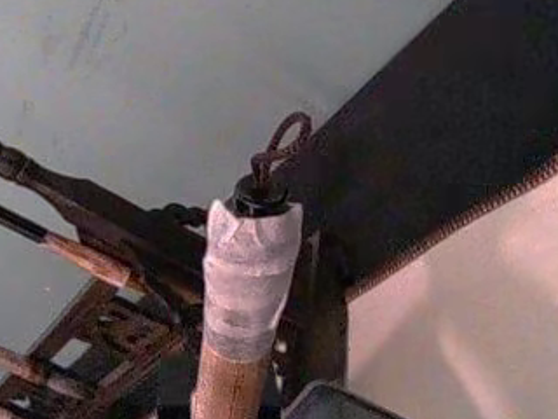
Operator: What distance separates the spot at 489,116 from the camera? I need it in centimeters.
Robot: About 29.8 centimeters.
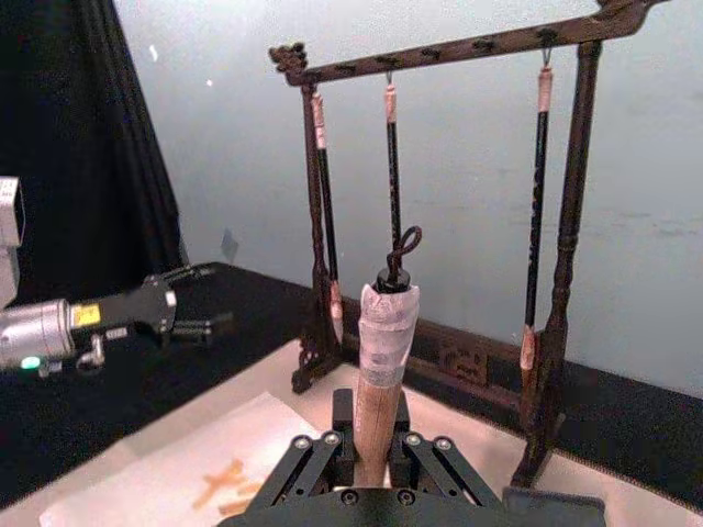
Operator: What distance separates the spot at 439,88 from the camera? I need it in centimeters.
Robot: About 51.2 centimeters.
